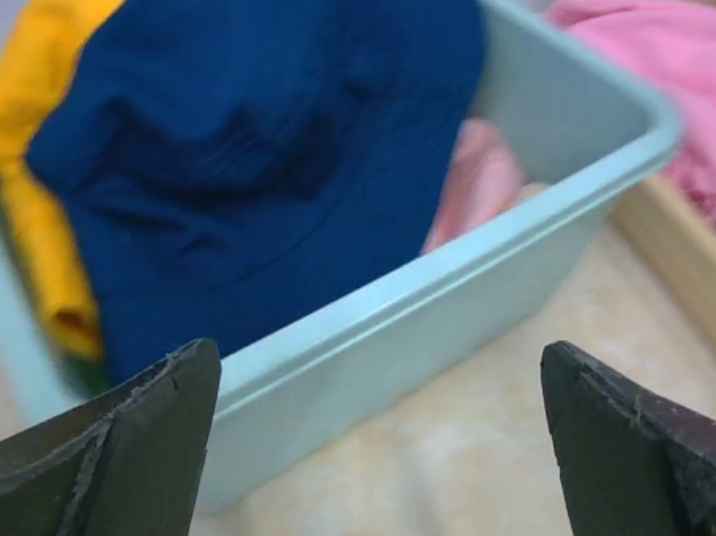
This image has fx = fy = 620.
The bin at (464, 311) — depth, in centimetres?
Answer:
Around 29.2 cm
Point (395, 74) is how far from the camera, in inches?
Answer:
Around 13.1 in
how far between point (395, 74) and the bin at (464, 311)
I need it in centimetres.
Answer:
Around 13.5 cm
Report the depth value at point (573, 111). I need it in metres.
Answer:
Around 0.319 m
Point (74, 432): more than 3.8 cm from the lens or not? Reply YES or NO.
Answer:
YES
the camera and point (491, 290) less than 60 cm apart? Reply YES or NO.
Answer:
YES
